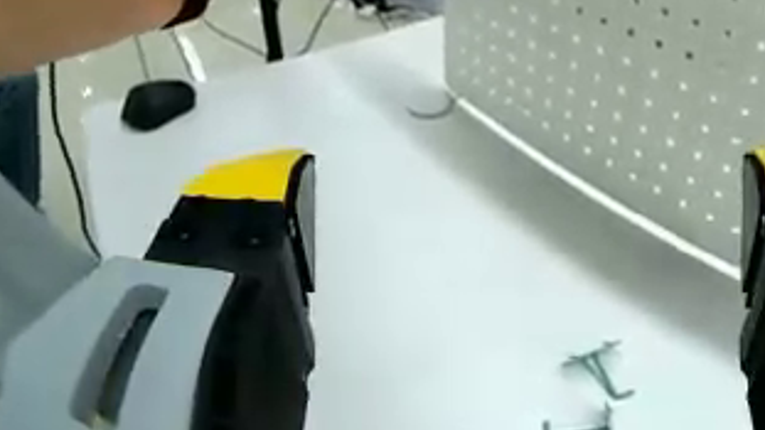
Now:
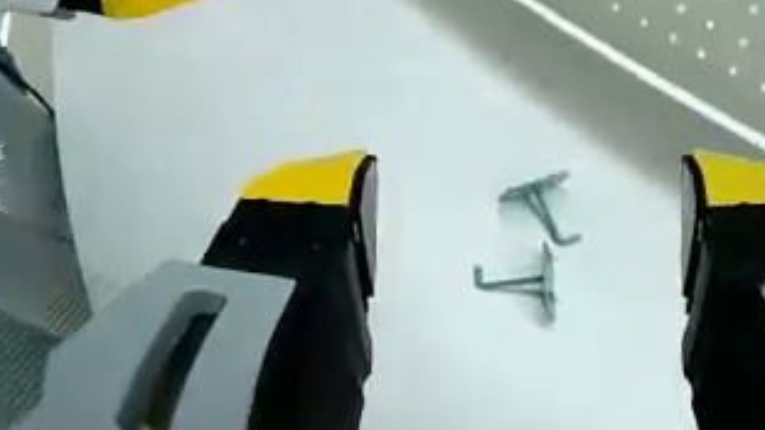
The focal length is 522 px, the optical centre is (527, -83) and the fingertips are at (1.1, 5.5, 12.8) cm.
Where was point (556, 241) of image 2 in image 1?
[612, 396]
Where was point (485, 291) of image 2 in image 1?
out of view
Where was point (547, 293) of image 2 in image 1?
out of view
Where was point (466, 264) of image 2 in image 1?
[534, 419]
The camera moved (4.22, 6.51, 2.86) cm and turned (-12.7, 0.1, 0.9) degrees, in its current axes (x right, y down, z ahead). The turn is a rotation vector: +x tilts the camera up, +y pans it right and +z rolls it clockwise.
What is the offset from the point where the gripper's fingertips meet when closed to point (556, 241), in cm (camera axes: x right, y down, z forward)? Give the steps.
Match in image 1: (612, 396)
Lens distortion: too large to triangulate
Estimated depth: about 25.2 cm
Right of the camera: about 1.6 cm
Down from the camera: about 18.2 cm
Offset = (right, down, depth) - fingertips = (1.6, 18.2, 25.2) - (1.1, 5.5, 12.8) = (0.5, 12.7, 12.4) cm
Would the fingertips close on that exact spot? no
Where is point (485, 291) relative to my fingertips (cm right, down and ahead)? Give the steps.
Match in image 1: out of view, so can't triangulate
Estimated depth: about 22.2 cm
Right of the camera: about -2.2 cm
Down from the camera: about 19.7 cm
Offset = (right, down, depth) - fingertips = (-2.2, 19.7, 22.2) - (1.1, 5.5, 12.8) = (-3.3, 14.2, 9.4) cm
Would the fingertips close on that exact spot? no
